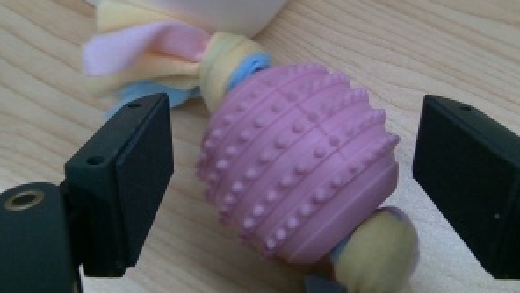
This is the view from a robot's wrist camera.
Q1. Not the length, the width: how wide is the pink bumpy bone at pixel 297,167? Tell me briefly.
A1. 43 mm

